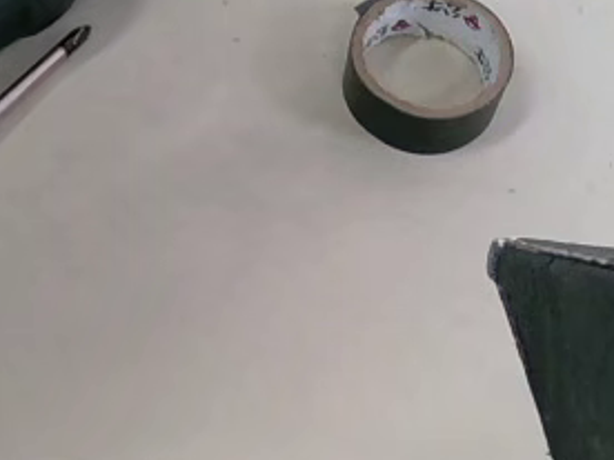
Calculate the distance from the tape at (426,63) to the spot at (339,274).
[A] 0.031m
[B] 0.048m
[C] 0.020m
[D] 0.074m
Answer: [D]
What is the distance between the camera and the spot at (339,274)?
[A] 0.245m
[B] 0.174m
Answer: [A]
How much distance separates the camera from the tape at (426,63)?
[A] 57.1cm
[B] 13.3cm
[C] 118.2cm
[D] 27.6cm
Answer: [D]
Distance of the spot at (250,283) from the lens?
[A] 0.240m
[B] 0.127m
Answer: [A]
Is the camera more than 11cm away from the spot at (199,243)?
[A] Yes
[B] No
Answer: [A]
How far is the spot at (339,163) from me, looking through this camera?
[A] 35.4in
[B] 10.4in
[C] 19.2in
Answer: [B]
